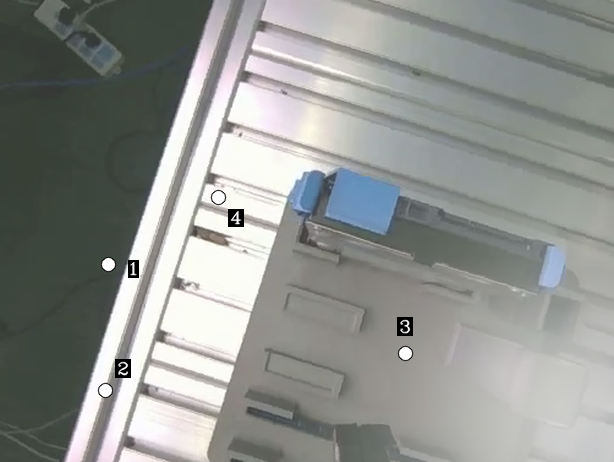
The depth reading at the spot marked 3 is 33.6cm.
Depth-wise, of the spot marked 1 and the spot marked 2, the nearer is the spot marked 2.
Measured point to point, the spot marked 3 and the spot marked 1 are 103.2cm apart.
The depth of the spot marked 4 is 36.2cm.
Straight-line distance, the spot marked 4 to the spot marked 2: 16.2cm.
